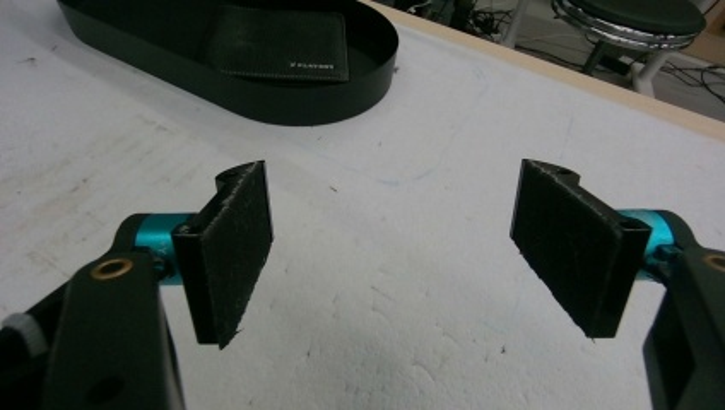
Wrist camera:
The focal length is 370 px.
**Question:** What depth does the camera see the wallet at pixel (279, 43) at? Answer in m. Number only.
**Answer:** 0.287

**Question:** How far does the camera sit from the tray wall at pixel (359, 94)? Answer in m. Number only.
**Answer:** 0.251

**Question:** What's the distance to point (481, 310) from the camera position? Answer in m. Number only.
**Answer:** 0.176

**Question:** How far apart, point to point, are point (47, 270) and the wallet at pixel (279, 43)? Answer in m. Number only.
**Answer:** 0.211

